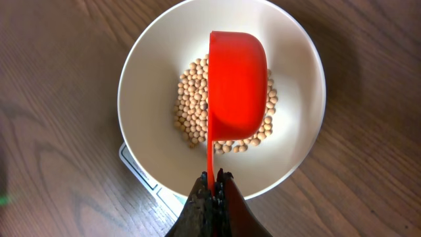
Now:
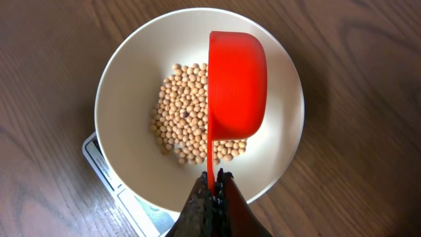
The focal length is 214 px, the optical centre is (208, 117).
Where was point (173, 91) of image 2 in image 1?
[191, 86]
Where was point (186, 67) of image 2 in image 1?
[199, 60]
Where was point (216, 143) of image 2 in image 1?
hidden
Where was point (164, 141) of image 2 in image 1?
[190, 135]
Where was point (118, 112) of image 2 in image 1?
[141, 114]
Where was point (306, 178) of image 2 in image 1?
[346, 152]
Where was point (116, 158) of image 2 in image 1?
[145, 157]
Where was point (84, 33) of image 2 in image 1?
[103, 48]
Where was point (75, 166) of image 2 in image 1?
[116, 171]
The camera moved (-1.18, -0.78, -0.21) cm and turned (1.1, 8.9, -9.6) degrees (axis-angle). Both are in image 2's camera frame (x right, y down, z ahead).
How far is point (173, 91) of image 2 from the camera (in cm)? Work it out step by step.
Match in image 1: (191, 86)
Lens distortion: small
With the camera's turn undone = (191, 86) rotated by (-1.1, -8.9, 9.6) degrees = (162, 84)
Disparity in x = 162 - 173 = -11 px
Pixels from centre = 162 - 208 = -46 px
Depth = (focal length × move right - pixels from centre × move ahead) / disparity = (214 × (-1.18) - (-46) × (-0.21)) / (-11) = (-252.52 - 9.66) / (-11) = -262.18 / (-11) = 23.8 cm
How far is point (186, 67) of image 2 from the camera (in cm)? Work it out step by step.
Match in image 1: (199, 60)
Lens distortion: small
With the camera's turn undone = (199, 60) rotated by (-1.1, -8.9, 9.6) degrees = (175, 60)
Disparity in x = 175 - 186 = -11 px
Pixels from centre = 175 - 208 = -33 px
Depth = (focal length × move right - pixels from centre × move ahead) / disparity = (214 × (-1.18) - (-33) × (-0.21)) / (-11) = (-252.52 - 6.93) / (-11) = -259.45 / (-11) = 23.6 cm
